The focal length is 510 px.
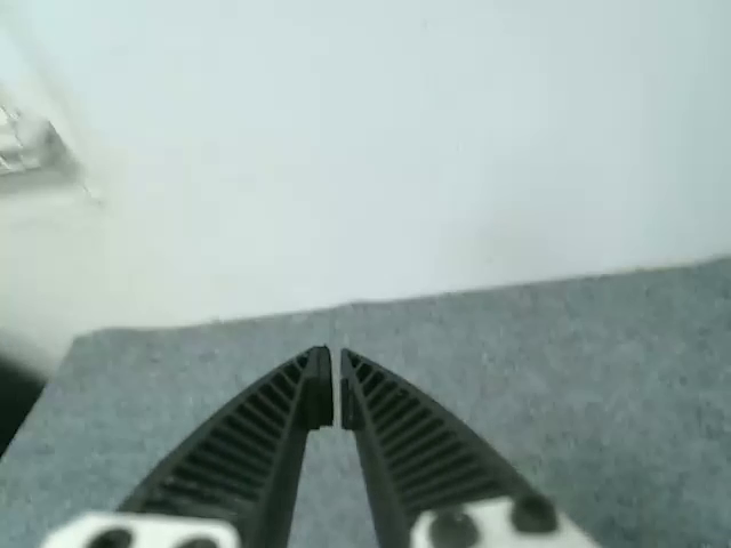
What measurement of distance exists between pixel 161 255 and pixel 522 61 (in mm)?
419

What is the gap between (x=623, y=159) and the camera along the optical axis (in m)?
0.492

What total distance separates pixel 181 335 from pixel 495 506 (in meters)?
0.620

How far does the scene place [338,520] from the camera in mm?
427

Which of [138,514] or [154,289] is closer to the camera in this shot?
[138,514]

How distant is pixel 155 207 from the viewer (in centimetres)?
53.7

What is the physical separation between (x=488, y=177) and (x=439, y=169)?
5.0cm

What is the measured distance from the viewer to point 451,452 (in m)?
0.093

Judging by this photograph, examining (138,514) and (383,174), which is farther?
(383,174)

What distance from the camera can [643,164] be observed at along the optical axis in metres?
0.496

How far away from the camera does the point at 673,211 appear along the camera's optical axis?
53.0 centimetres

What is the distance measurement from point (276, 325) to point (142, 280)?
6.49 inches

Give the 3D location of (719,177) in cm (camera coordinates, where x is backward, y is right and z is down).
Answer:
(-50.3, 34.6, -9.6)

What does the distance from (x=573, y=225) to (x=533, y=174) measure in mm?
81

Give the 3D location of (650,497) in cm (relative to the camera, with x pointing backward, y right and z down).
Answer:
(-39.5, 21.9, 16.9)

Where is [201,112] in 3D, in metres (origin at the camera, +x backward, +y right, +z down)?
(-0.465, -0.146, -0.147)

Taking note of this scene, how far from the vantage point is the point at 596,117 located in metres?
0.465

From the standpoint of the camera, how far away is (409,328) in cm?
57.7

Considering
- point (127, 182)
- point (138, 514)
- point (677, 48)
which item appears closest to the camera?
point (138, 514)

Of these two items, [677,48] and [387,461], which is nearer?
[387,461]

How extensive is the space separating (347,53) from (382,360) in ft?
0.988

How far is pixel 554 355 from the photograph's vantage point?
511mm

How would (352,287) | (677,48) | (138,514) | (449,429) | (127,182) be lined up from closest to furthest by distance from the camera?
(138,514) → (449,429) → (677,48) → (127,182) → (352,287)
